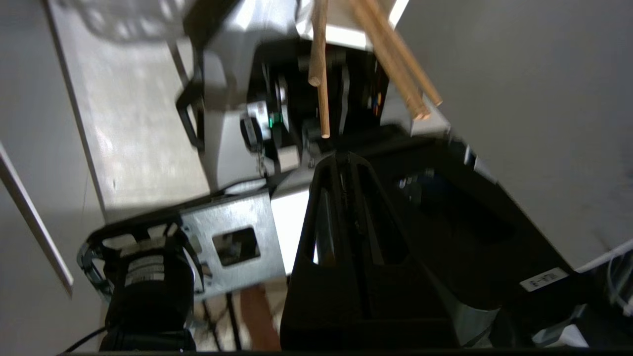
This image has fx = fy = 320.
(1) Do you think the spot at <465, 318> or the spot at <425, 135> is closer to the camera? Format: JSON
Solution: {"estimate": "spot at <465, 318>"}
(2) Give the depth of the spot at <187, 221> relative to the camera. (Unit: mm) Format: JSON
Solution: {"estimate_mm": 386}
(3) How far into the scene is the spot at <216, 272>, counting from the camera (mm)? Format: JSON
Solution: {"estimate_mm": 434}
(4) The spot at <290, 252> is further than the spot at <549, 324> by how much (mm)? Format: JSON
Solution: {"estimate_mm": 225}
(5) Tell me the distance from the viewpoint to the spot at <569, 281>. (Unit: mm) Format: JSON
Solution: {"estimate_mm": 251}
